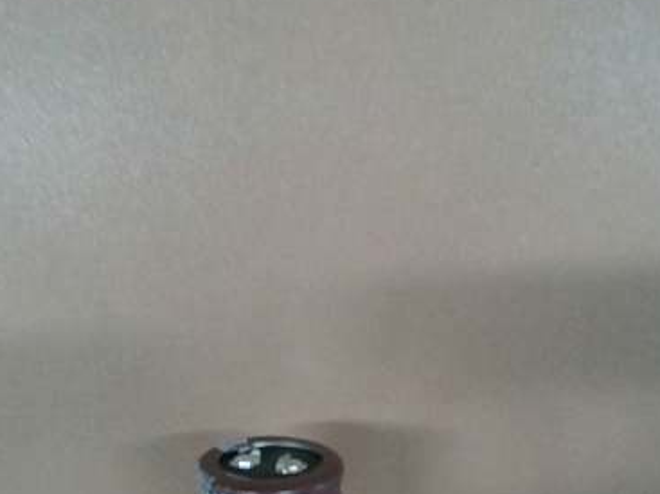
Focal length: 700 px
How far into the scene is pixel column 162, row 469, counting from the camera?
around 18.2 cm

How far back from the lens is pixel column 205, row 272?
around 17.9 cm

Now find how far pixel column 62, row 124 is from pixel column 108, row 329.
around 5.3 cm

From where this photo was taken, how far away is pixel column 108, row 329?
around 18.0 cm

